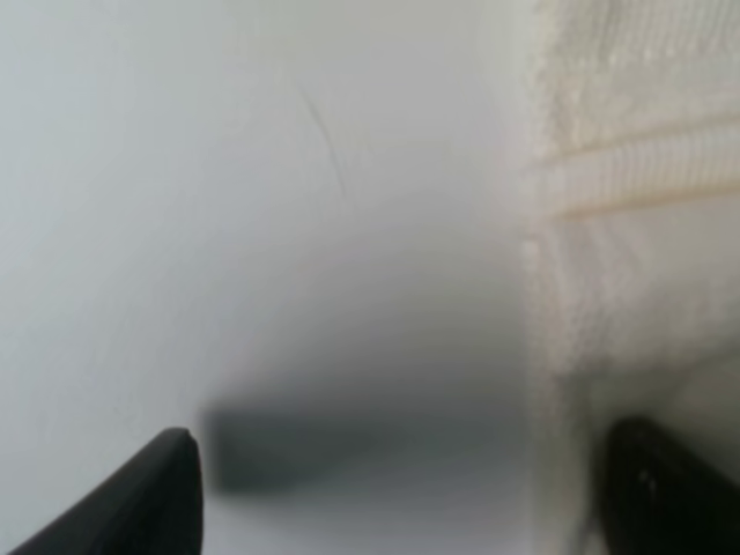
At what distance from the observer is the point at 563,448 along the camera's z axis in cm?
12.6

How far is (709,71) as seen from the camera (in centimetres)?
10.3

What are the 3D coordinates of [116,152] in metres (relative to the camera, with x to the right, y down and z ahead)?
(-0.042, -0.021, 0.113)

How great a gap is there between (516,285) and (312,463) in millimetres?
52

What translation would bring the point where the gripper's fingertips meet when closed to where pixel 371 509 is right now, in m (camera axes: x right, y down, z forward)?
(-0.004, 0.014, 0.012)

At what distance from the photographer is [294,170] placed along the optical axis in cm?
11.3

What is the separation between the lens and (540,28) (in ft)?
0.343

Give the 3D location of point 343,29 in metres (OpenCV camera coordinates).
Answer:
(-0.005, -0.037, 0.105)

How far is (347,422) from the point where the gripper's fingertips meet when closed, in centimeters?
1.2

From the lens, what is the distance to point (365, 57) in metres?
0.106

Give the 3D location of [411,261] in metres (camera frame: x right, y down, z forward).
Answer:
(0.006, -0.003, 0.118)

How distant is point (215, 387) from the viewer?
0.128 metres

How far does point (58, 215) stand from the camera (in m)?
0.117

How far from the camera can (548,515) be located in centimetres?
13.2

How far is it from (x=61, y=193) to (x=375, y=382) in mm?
62

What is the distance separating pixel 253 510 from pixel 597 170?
0.295 ft

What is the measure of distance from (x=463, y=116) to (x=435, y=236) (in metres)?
0.020

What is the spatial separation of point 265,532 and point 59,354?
0.170 feet

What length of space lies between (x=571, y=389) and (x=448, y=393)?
0.021 meters

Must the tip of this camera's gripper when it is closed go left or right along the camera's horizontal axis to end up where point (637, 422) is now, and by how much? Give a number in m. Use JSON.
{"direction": "right", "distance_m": 0.040}

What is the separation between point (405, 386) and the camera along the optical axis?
12.6 cm
